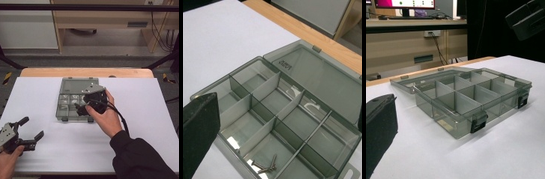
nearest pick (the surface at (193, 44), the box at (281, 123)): The box at (281, 123).
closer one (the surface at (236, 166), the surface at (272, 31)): The surface at (236, 166).
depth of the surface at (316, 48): 35.2cm.
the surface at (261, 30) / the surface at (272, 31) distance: 2.7cm.
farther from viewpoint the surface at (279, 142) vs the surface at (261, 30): The surface at (261, 30).
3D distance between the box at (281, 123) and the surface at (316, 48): 21.4cm.
